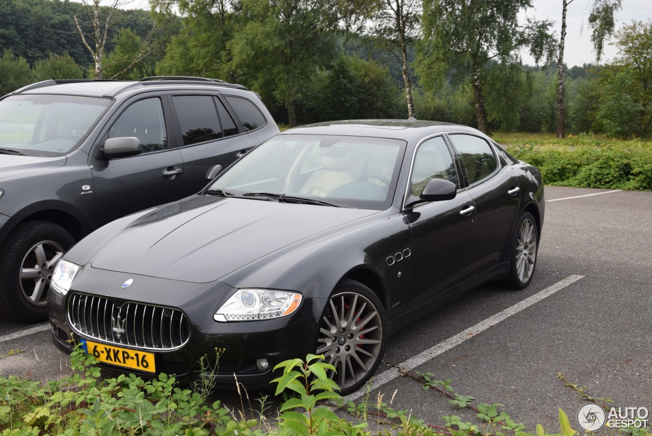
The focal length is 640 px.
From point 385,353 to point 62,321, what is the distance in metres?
2.12

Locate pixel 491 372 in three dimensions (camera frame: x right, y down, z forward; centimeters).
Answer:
(108, 101, 417)

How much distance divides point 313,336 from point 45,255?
8.84 ft

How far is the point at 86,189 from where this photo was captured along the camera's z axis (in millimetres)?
5297

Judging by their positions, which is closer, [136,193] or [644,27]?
[136,193]

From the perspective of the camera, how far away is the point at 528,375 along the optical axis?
4.11m

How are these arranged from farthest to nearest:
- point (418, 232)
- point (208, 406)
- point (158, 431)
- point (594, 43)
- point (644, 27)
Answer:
point (644, 27), point (594, 43), point (418, 232), point (208, 406), point (158, 431)

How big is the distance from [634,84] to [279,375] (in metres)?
59.3

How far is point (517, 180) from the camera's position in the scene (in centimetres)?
601

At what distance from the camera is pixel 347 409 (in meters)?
3.47

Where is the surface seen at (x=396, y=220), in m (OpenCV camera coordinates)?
(0.47, 0.02, 4.30)

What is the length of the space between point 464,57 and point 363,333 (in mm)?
37008

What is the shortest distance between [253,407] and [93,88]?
3.92m

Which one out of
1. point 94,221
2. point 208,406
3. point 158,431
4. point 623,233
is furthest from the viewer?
point 623,233

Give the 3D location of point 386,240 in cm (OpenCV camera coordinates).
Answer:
(39, 14, 411)

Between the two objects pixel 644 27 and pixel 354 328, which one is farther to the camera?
pixel 644 27

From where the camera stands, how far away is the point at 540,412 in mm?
3576

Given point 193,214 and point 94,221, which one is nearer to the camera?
point 193,214

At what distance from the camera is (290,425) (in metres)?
2.38

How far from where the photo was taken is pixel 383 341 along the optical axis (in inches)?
155

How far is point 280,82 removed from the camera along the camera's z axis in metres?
50.7

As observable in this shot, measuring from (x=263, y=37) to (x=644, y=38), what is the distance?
31.5 m

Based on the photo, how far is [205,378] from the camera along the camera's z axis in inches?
131
